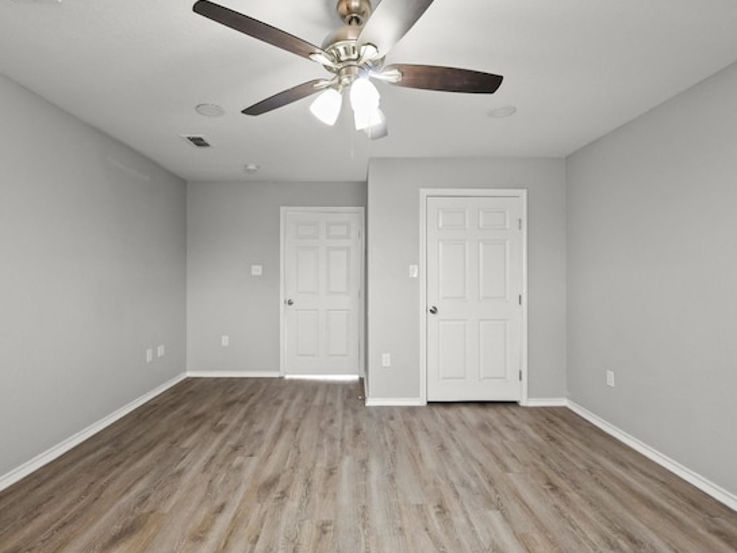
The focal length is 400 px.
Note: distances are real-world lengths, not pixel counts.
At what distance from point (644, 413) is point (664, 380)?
0.32m

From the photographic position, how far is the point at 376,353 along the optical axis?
3.84 meters

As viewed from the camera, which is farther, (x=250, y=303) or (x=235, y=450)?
(x=250, y=303)

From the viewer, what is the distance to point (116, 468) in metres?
2.50

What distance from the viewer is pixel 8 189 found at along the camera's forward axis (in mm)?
2273

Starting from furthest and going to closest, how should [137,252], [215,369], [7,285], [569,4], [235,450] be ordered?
[215,369] > [137,252] > [235,450] > [7,285] > [569,4]

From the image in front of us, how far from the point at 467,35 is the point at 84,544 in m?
3.01

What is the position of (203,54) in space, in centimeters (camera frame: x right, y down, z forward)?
(-87, -117, 206)

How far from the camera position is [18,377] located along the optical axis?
2.34 meters

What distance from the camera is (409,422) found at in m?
3.41

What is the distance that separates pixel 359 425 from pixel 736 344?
8.20ft

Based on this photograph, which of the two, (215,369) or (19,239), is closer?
(19,239)

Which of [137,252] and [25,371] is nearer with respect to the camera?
[25,371]

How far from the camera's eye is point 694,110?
249cm

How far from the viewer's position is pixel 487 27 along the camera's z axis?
190 cm

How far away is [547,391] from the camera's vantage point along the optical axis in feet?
12.8

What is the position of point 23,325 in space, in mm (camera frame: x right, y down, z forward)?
(-2135, 302, 2378)

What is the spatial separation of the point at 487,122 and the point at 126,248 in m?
3.23

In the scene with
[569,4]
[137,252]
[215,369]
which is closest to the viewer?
[569,4]

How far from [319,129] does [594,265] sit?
2.59 metres

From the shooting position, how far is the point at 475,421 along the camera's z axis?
346cm

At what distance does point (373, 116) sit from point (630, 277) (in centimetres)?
245

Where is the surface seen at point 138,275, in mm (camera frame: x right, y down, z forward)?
(-2184, -12, 3682)
